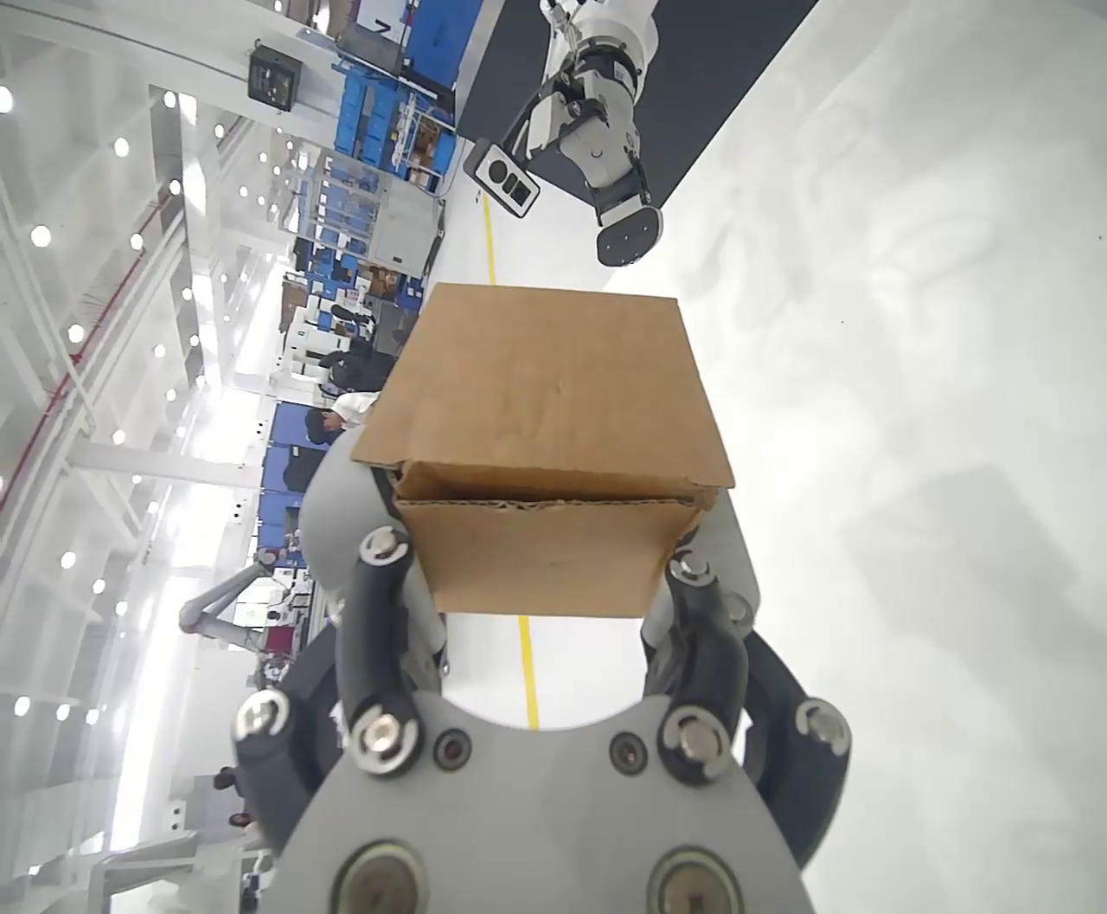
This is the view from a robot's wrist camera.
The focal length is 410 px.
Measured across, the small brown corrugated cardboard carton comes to three inches.
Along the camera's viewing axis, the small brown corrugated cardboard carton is four inches out.
